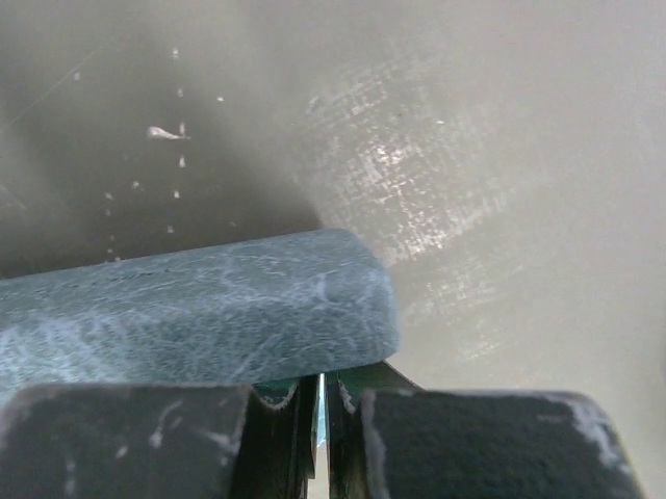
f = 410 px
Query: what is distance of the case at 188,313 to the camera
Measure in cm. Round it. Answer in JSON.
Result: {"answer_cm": 9}
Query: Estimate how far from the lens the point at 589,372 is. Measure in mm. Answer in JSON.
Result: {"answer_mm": 184}
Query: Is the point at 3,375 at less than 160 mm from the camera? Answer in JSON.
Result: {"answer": true}
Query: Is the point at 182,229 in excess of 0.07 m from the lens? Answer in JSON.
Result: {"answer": true}
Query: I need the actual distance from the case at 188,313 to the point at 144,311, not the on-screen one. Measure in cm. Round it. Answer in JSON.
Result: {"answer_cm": 1}
